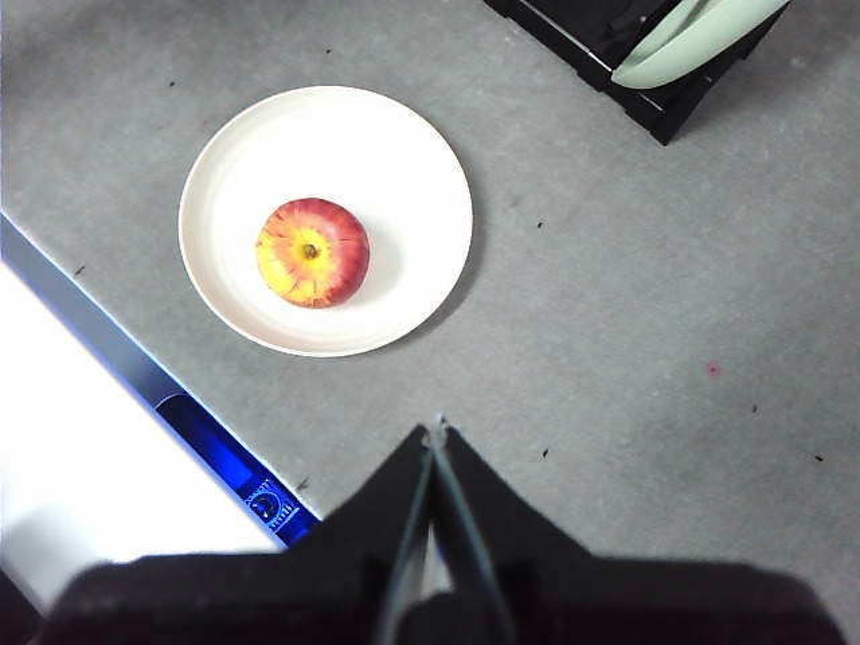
(1) Would the plate at pixel <403, 203> go between two walls 500 mm apart? (yes/no)
Solution: yes
(2) Give me the depth of the plate at pixel <403, 203>. In millimetres, please.
Solution: ~443 mm
(3) Checking: how far is the apple at pixel <312, 251> from the plate at pixel <403, 203> (millimetres)?
Solution: ~97 mm
